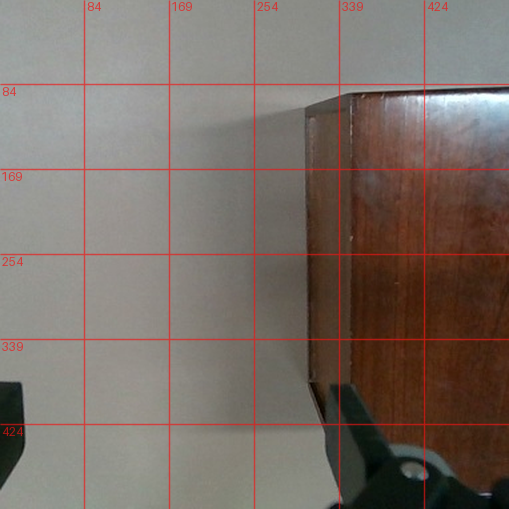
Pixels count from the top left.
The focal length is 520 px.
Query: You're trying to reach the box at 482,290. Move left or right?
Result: Looks like right.
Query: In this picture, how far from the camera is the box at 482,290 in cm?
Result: 41.4 cm, roughly.
